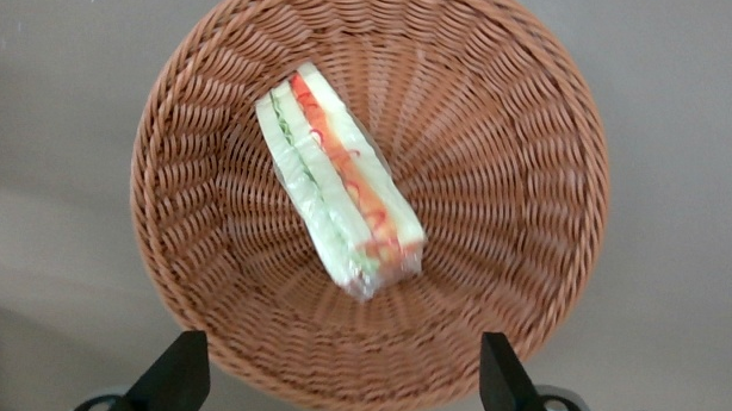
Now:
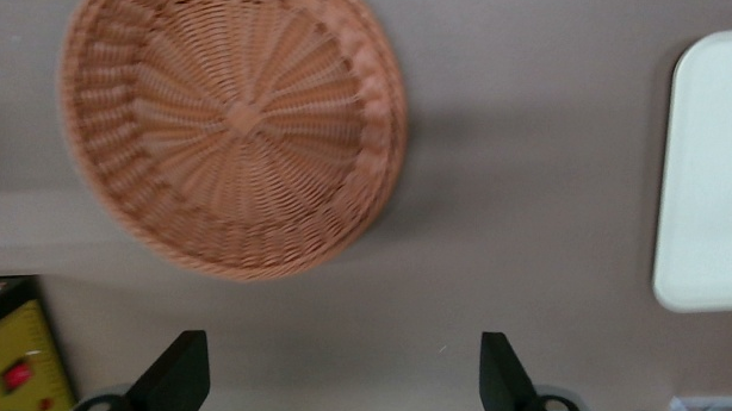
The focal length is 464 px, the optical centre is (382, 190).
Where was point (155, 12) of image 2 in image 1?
[312, 34]
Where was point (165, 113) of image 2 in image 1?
[264, 158]
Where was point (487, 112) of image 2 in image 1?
[648, 275]
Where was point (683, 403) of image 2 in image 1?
out of view
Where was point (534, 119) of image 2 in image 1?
[696, 299]
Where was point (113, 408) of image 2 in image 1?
on the gripper
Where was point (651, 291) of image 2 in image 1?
out of view
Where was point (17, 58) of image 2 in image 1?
[84, 22]
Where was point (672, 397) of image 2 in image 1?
out of view
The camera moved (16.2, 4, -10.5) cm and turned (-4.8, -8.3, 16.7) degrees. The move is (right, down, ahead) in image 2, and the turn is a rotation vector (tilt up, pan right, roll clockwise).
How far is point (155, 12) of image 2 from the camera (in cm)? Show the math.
In image 1: (312, 34)
Lens distortion: small
Corrected for the turn = (312, 34) rotated by (4.8, 8.3, -16.7) degrees = (330, 11)
Disparity in x = 330 − 155 = 175 px
Pixels from centre = 330 − 382 = -52 px
Depth = (focal length × move right − pixels from centre × move ahead) / disparity = (464 × 16.2 − (-52) × (-10.5)) / 175 = (7516.8 − 546) / 175 = 6970.8 / 175 = 39.8 cm
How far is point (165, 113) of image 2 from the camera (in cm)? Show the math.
In image 1: (264, 158)
Lens distortion: small
Corrected for the turn = (264, 158) rotated by (4.8, 8.3, -16.7) degrees = (322, 146)
Disparity in x = 322 − 165 = 157 px
Pixels from centre = 322 − 382 = -60 px
Depth = (focal length × move right − pixels from centre × move ahead) / disparity = (464 × 16.2 − (-60) × (-10.5)) / 157 = (7516.8 − 630) / 157 = 6886.8 / 157 = 43.9 cm
